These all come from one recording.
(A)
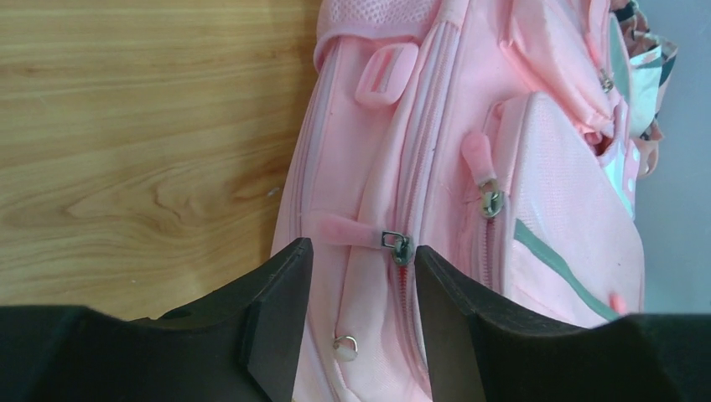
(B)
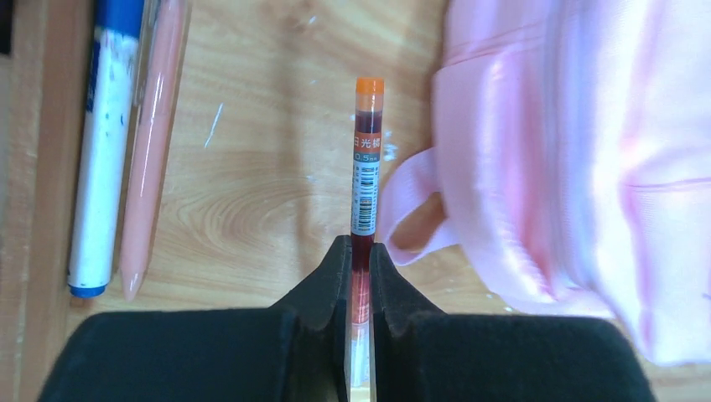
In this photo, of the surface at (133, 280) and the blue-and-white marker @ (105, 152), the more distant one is the surface at (133, 280).
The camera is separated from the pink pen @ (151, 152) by 0.158 m.
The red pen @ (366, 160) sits 0.126 m from the camera.
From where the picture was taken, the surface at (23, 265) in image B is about 0.117 m away.
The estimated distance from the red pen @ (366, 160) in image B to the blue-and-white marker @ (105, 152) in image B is 0.109 m.
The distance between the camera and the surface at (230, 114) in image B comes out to 0.171 m.
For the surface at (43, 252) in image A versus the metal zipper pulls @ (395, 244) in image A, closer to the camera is the metal zipper pulls @ (395, 244) in image A.
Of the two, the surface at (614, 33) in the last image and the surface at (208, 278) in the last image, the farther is the surface at (208, 278) in the last image.
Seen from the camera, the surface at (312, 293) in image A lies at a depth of 0.159 m.
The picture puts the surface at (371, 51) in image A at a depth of 0.182 m.
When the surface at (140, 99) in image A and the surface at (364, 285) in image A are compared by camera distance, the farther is the surface at (140, 99) in image A.
